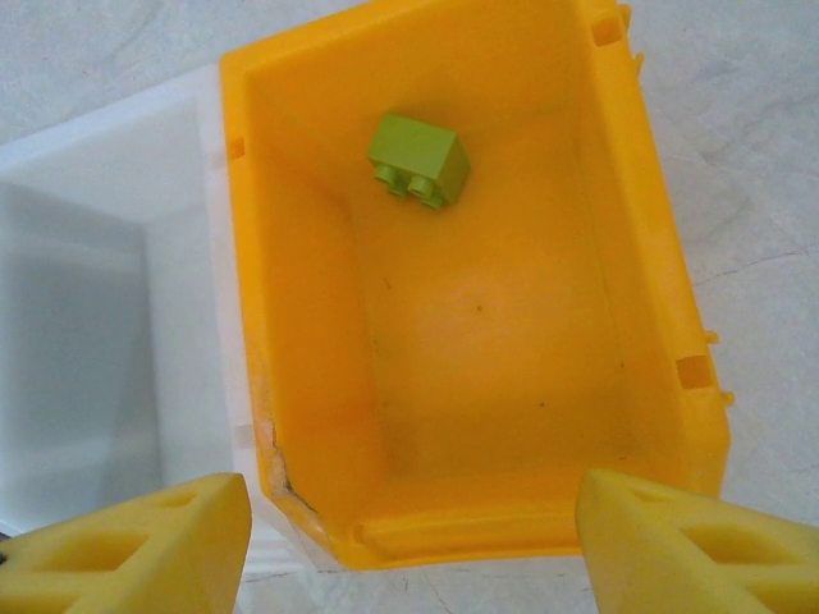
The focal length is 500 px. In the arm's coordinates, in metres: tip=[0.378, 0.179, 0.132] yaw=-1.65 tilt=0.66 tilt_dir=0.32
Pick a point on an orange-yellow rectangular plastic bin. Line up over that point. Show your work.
Orange-yellow rectangular plastic bin: at (486, 371)
Spot straight below the gripper: (495, 435)
Gap right in the image ≈ -0.002 m
Gap up in the image ≈ 0.025 m
Image right, in the arm's axes = (cos(yaw), sin(yaw)) = (cos(-1.65), sin(-1.65)) = (-0.079, -0.997)
Image up, in the arm's axes = (-sin(yaw), cos(yaw)) = (0.997, -0.079)
Move = gap right * image right + gap up * image up = -0.002 * (-0.079, -0.997) + 0.025 * (0.997, -0.079) = (0.025, 0.000) m
New position = tip + move = (0.378, 0.179) + (0.025, 0.000) = (0.403, 0.179) m
Distance to move = sqrt(0.025^2 + 0.000^2) = 0.025 m
Already lined up (within 0.02 m)? 0.025 >= 0.02, so no
